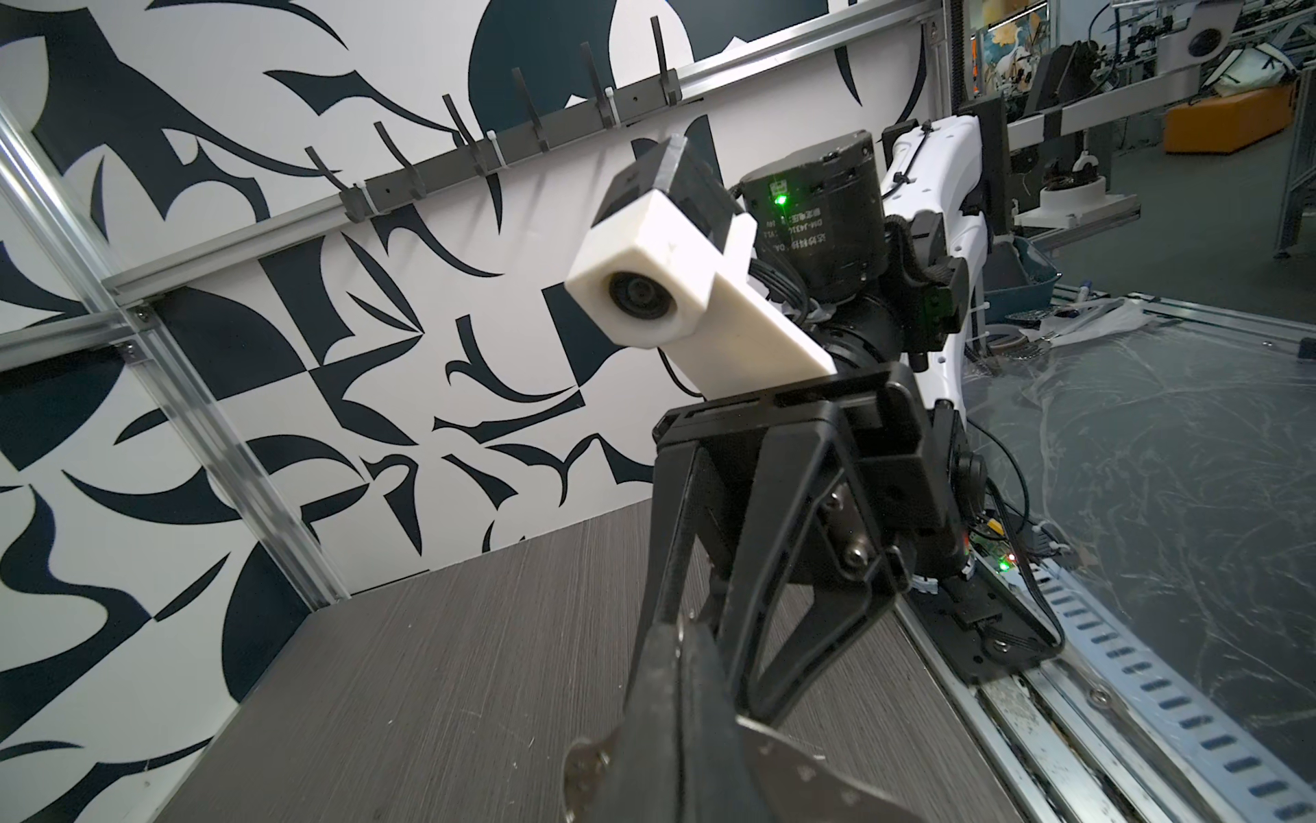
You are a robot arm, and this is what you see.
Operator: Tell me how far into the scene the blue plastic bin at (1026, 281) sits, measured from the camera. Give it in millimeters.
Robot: The blue plastic bin at (1026, 281) sits about 758 millimetres away.
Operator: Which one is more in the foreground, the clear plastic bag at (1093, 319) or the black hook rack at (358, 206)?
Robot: The black hook rack, it seems.
